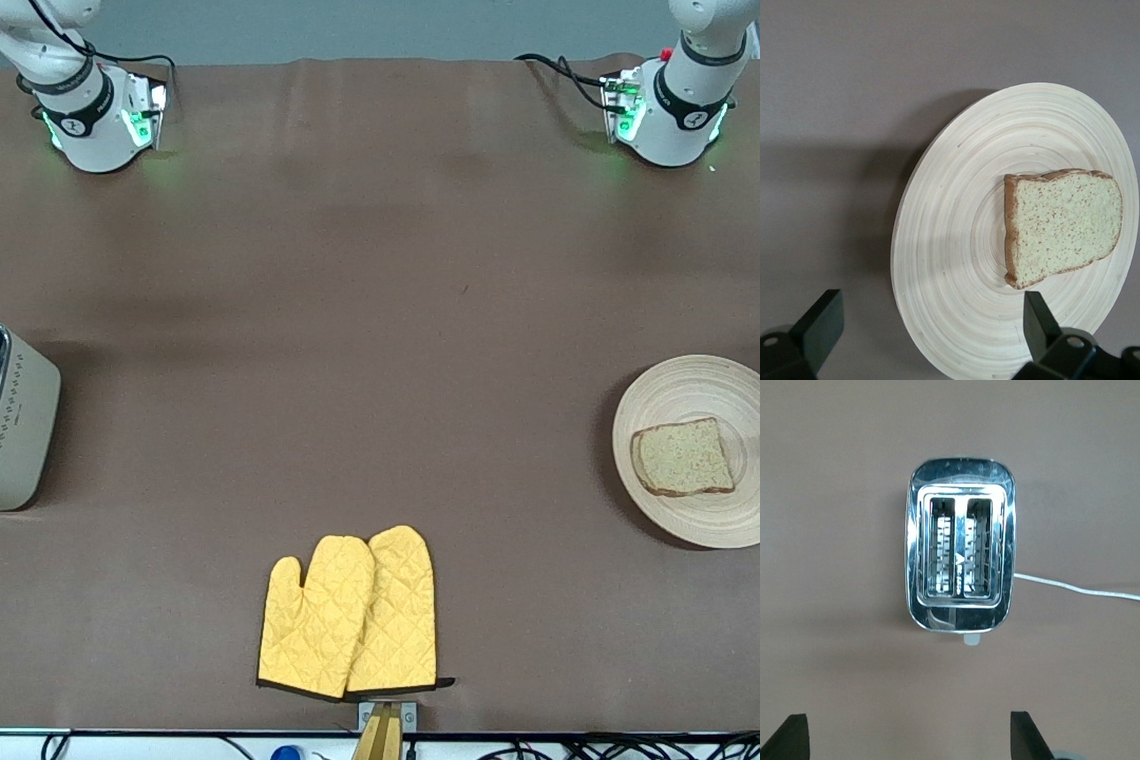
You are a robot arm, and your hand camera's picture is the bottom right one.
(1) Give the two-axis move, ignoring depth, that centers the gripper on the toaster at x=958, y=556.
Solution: 5.1 cm right, 7.4 cm up
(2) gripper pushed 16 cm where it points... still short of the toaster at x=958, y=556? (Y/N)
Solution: Y
